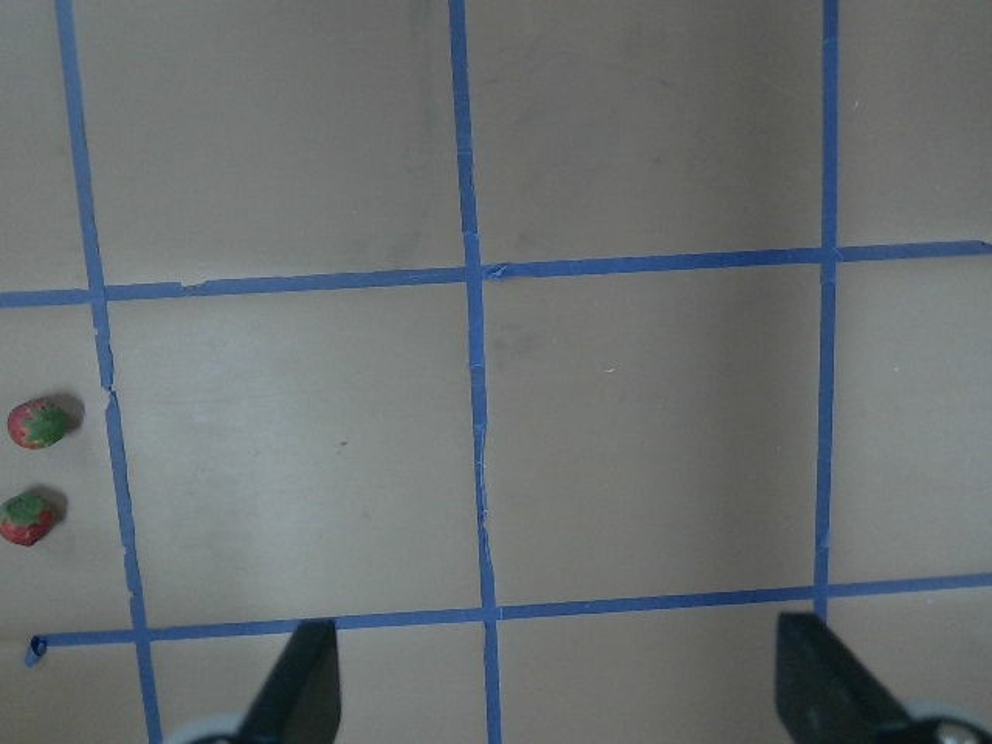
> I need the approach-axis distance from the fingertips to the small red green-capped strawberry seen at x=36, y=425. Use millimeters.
Something like 287 mm.
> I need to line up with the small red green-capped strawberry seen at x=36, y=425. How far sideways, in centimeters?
Probably 30.5 cm left.
